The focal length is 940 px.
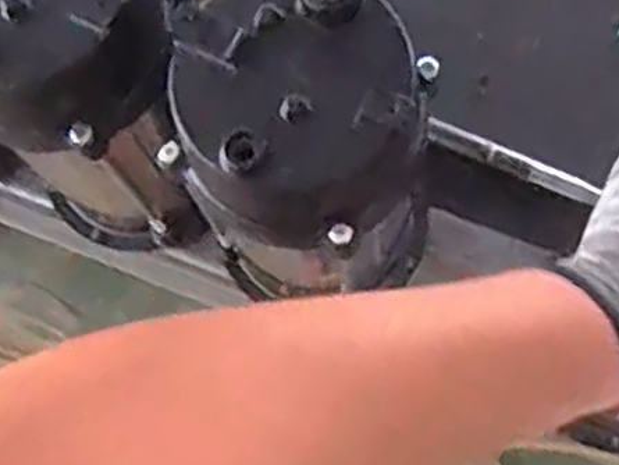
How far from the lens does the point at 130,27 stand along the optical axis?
1.543ft

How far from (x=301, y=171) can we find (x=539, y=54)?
1.103 feet

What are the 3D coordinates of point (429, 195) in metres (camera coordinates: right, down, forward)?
(0.082, -0.025, 0.646)

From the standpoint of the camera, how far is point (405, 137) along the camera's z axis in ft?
1.47

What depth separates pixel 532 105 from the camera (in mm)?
691

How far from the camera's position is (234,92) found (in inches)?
16.66

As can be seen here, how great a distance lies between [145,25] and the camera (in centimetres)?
47.3

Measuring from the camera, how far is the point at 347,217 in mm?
447

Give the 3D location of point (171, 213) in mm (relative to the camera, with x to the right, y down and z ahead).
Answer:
(-92, -12, 632)

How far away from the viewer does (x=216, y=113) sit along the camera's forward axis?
0.43 meters

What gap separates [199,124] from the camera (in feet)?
1.41

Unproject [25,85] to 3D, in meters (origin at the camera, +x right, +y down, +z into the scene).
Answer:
(-0.136, -0.070, 0.458)

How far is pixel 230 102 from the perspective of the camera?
423 mm
